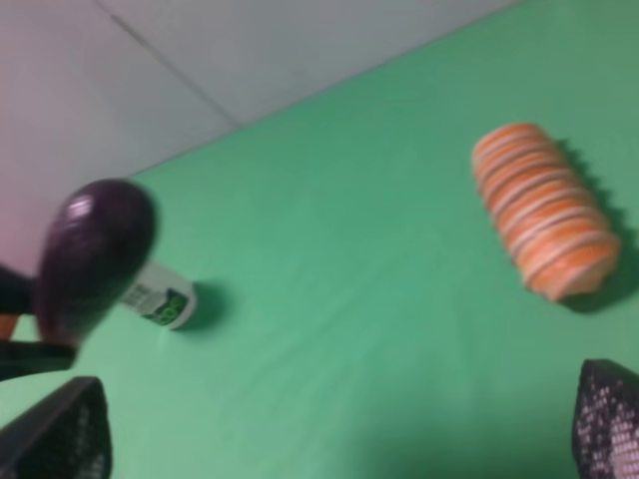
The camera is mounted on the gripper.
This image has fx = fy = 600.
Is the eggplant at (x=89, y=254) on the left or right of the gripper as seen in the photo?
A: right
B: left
B: left
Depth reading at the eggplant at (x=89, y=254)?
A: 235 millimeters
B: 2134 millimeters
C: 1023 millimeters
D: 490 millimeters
A: 235 millimeters
